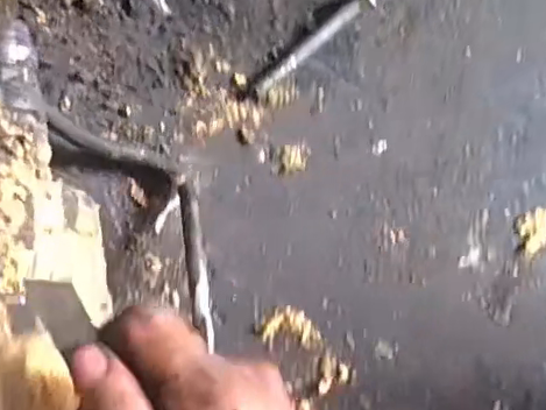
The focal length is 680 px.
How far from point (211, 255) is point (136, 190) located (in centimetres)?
6.1

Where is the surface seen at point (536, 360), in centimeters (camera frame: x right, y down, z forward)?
(14.9, 8.8, 39.9)

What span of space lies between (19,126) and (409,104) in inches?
8.63

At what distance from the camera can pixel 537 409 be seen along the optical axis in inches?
15.73

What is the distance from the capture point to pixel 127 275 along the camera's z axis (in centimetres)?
41.6

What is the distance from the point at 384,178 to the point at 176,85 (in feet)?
0.449

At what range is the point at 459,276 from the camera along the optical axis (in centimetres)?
40.2

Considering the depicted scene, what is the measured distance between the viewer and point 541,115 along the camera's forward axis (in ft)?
1.296

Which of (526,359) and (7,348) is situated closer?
(7,348)

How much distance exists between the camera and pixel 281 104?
0.407 m

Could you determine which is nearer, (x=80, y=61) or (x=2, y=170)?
(x=2, y=170)

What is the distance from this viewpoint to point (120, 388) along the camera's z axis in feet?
0.791

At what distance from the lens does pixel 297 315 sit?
1.340 feet

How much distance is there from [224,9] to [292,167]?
104 mm

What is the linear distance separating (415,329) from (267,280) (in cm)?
9.1

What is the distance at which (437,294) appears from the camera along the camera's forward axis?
403 millimetres

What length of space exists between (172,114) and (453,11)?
0.572 feet

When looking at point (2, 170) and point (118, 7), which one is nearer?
point (2, 170)

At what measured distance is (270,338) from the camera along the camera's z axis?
41.0cm

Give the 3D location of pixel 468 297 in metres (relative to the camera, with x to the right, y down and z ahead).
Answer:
(0.112, 0.053, 0.402)

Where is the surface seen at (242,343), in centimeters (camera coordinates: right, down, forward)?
(-1.9, 8.3, 40.9)
